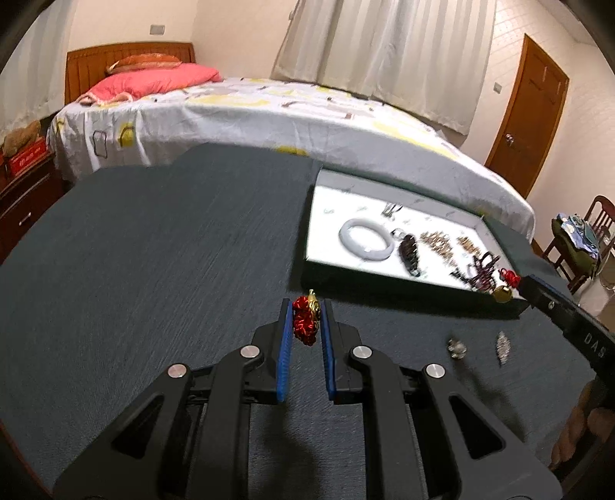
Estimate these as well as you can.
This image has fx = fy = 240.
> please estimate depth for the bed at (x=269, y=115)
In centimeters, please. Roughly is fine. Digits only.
51
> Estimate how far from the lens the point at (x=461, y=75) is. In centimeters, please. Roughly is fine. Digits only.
120
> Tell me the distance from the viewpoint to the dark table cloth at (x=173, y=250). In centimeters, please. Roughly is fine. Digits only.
22
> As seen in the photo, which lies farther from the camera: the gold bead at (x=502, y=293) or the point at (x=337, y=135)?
point at (x=337, y=135)
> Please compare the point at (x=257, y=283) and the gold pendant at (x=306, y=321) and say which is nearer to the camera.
gold pendant at (x=306, y=321)
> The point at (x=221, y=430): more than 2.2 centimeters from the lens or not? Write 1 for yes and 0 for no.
1
